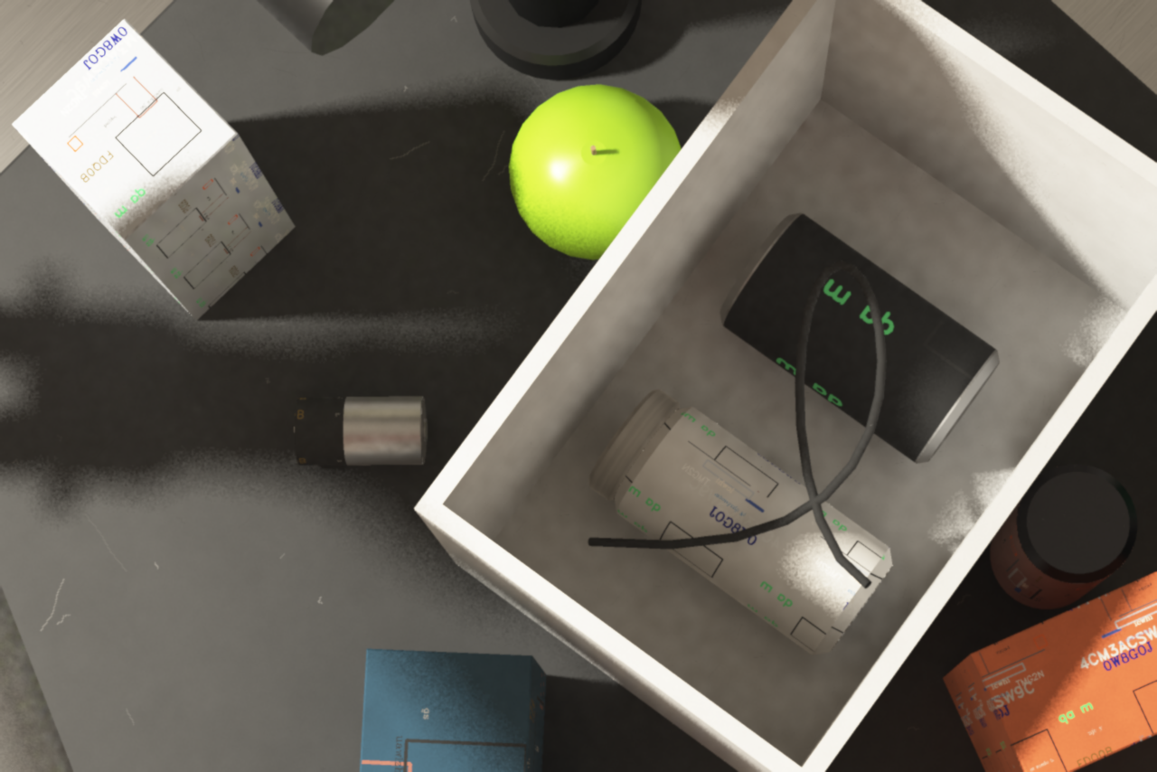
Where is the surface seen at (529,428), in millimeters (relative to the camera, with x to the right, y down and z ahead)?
(-22, 19, 1347)

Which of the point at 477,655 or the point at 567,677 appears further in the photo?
the point at 567,677

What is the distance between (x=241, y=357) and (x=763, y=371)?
25.7 cm

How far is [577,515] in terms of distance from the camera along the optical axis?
1479 millimetres

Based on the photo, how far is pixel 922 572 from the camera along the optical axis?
1.468 m

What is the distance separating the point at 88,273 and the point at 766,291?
342 mm

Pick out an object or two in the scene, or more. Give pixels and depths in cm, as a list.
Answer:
- battery [361, 430]: 146.0 cm

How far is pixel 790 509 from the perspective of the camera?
4.649 ft

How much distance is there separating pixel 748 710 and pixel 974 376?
0.195 meters

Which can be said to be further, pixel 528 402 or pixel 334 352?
pixel 334 352

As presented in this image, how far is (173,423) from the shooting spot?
1.497 metres

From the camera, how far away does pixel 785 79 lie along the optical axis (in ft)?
4.459

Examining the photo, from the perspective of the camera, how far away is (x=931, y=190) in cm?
149.8

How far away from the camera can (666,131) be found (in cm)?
145.2

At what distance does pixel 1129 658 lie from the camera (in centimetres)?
130.6

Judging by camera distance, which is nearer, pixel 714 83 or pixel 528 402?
pixel 528 402

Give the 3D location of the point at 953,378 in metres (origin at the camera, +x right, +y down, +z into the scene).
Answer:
(0.174, -0.004, 1.416)

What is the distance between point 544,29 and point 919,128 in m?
0.192
